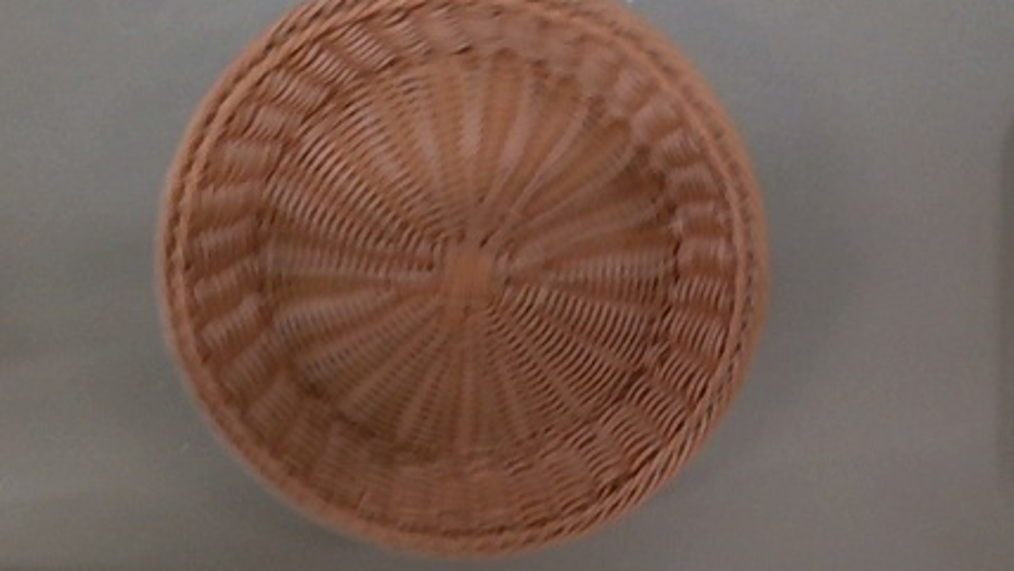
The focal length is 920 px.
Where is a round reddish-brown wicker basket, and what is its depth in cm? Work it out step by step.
Position in the image: (463, 233)
Edge pixels: (162, 258), (766, 258)
Apparent size = 766 - 162 = 604 px
Actual size: about 28.6 cm
Depth = focal length * actual size / apparent size = 920 * 28.6 / 604 = 43.6 cm
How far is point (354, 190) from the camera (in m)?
0.468
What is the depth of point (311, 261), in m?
0.479
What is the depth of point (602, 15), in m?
0.403
